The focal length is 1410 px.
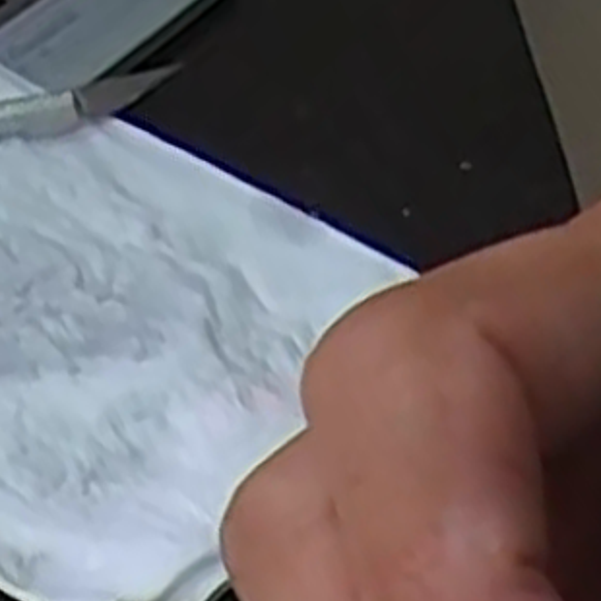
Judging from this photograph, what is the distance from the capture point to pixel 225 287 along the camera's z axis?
0.28 metres

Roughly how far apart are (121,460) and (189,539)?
0.03 meters

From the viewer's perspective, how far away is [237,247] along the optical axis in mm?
290

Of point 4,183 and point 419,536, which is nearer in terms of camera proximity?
point 419,536

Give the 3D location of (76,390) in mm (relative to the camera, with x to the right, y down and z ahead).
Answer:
(-41, 17, 257)

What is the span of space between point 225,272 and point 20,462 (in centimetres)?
6.2

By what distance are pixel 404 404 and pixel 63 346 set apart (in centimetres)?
16.6

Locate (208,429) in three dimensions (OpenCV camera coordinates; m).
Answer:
(-0.016, 0.023, 0.248)

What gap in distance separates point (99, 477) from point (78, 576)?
0.091ft

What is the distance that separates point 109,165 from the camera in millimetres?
312

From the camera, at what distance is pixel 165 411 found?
25.2 centimetres

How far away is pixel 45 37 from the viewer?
1.187ft

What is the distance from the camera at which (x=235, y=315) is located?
0.28 meters

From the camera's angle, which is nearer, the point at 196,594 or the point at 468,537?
the point at 468,537

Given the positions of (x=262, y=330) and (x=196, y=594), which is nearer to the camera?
(x=196, y=594)

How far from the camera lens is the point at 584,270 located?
128mm

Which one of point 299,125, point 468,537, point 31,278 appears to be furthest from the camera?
point 299,125

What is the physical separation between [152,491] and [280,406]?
0.03 metres

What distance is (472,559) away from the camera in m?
0.11

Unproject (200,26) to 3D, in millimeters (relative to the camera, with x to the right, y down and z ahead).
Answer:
(-27, -73, 376)

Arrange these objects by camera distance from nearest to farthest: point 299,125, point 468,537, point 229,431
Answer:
point 468,537
point 229,431
point 299,125

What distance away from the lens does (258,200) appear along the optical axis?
29.8cm

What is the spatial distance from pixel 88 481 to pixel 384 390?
13.8cm
